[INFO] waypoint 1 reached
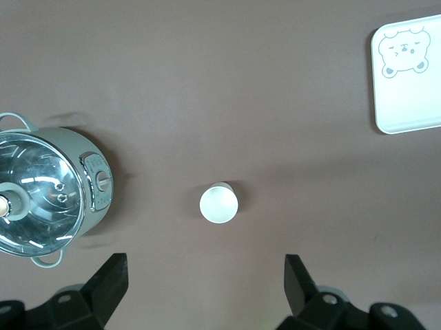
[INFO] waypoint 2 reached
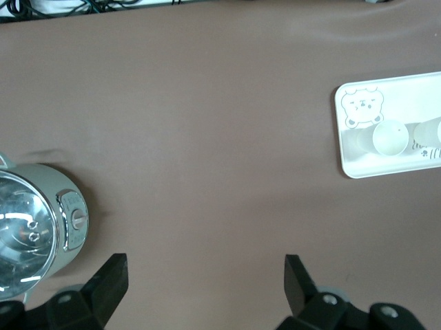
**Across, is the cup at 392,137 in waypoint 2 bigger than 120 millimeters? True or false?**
false

